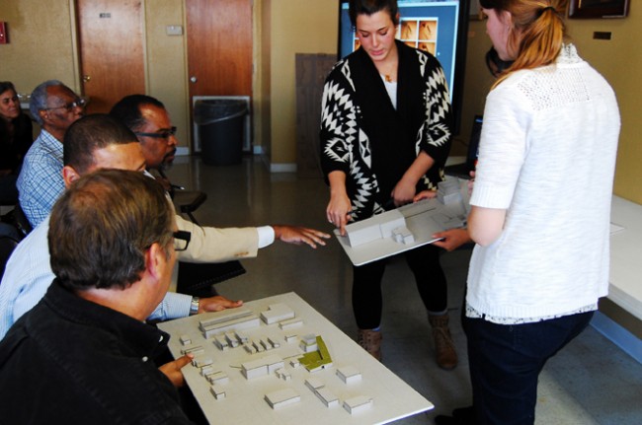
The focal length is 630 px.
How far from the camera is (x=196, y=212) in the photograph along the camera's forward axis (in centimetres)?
523

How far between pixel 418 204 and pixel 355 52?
65 centimetres

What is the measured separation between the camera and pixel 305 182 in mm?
6336

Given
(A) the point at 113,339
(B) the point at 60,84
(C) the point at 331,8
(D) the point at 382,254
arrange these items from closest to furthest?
(A) the point at 113,339 < (D) the point at 382,254 < (B) the point at 60,84 < (C) the point at 331,8

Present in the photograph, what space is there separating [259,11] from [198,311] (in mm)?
5983

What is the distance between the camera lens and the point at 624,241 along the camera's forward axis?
2264 millimetres

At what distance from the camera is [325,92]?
2490 mm

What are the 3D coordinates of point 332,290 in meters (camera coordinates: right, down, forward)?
(0.07, 0.46, 3.74)

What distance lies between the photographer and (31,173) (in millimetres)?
2562

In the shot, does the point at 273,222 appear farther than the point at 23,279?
Yes

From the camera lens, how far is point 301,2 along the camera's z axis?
6273mm

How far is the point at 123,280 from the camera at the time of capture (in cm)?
107

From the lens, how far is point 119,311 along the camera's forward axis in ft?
3.57

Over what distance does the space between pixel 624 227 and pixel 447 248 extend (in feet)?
2.96

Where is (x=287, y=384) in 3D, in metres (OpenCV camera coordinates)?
(-0.08, 0.40, 1.47)

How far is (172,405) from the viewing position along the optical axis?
3.21ft

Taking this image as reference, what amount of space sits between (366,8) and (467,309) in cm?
116

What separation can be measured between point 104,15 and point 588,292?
675cm

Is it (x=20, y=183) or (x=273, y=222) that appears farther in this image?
(x=273, y=222)

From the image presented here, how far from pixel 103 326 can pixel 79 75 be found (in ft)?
21.9

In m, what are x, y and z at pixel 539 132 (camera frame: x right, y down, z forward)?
(0.47, -0.17, 1.35)

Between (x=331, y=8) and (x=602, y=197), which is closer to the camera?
(x=602, y=197)

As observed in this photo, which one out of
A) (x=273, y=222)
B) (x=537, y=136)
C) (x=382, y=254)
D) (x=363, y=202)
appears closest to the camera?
(x=537, y=136)
